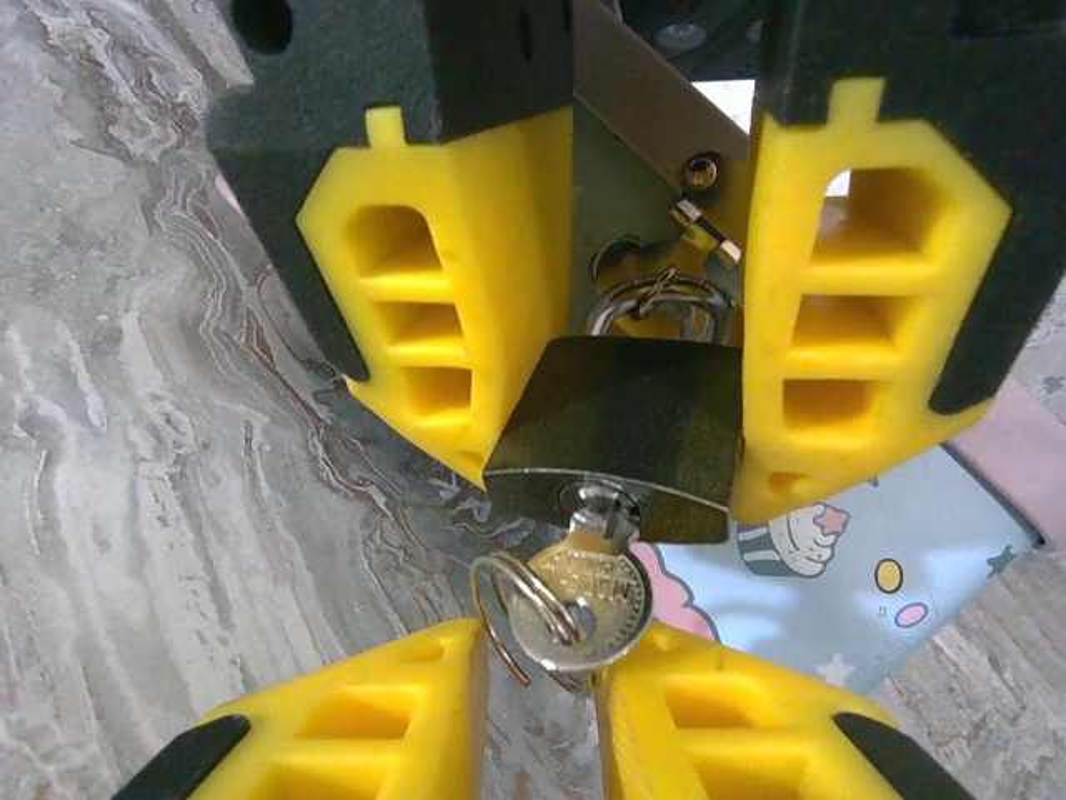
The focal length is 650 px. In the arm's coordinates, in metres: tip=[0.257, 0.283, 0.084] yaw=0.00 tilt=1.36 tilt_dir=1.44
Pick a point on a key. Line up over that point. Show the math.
Key: pixel (590, 570)
Where the gripper would land: (543, 646)
Error right in the picture ≈ -0.010 m (measured parallel to the ground, though from here the point appears right of the landing spot)
Error up in the picture ≈ -0.005 m (measured parallel to the ground, though from here the point appears above the landing spot)
Picture right, in the arm's axes = (cos(yaw), sin(yaw)) = (cos(0.00), sin(0.00)) = (1.000, 0.000)
Picture up, in the arm's axes = (-sin(yaw), cos(yaw)) = (0.000, 1.000)
Move = error right × picture right + error up × picture up = -0.010 × (1.000, 0.000) + (-0.005) × (0.000, 1.000) = (-0.010, -0.005) m
New position = tip + move = (0.257, 0.283) + (-0.010, -0.005) = (0.247, 0.278) m
Distance to move = √((-0.010)² + (-0.005)²) = 0.011 m
Already lined up (within 0.02 m)? 0.011 < 0.02, so yes
